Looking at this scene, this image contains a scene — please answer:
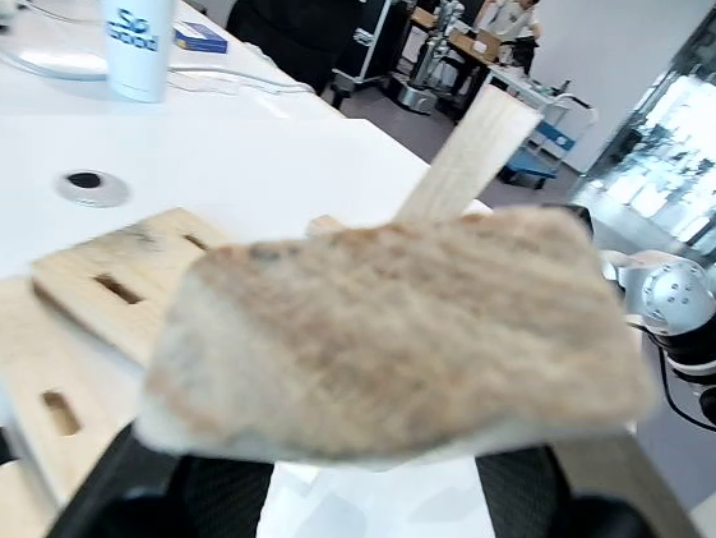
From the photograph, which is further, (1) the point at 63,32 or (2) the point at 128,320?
(1) the point at 63,32

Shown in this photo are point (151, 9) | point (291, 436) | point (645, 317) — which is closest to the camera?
point (291, 436)

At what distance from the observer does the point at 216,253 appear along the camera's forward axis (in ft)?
0.225

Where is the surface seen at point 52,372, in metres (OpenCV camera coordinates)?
(-0.178, 0.061, 0.227)

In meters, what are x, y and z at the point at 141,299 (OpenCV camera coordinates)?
(-0.154, 0.022, 0.280)

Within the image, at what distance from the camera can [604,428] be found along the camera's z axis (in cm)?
5.2

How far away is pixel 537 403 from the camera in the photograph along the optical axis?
0.052m

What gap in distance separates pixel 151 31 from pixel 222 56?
1.100 feet

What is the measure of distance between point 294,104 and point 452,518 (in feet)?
2.483

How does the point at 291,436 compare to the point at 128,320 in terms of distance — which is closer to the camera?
the point at 291,436

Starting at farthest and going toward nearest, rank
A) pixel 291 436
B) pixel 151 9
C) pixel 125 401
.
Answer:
pixel 151 9, pixel 125 401, pixel 291 436

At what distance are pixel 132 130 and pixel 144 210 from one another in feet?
0.520

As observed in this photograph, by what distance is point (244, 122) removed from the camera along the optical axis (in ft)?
2.099

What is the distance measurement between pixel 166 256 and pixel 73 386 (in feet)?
0.407

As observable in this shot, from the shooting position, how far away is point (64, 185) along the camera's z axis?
0.372 meters

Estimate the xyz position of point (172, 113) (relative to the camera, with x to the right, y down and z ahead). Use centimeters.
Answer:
(-25.8, -21.6, 56.7)

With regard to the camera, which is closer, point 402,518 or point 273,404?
point 273,404

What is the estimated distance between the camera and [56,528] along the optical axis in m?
0.047

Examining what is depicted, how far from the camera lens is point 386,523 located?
0.250m

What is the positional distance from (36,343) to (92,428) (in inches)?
2.71

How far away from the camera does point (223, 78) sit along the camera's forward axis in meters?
0.740

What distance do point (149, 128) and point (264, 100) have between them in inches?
11.42

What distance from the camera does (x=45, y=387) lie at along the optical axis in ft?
0.716
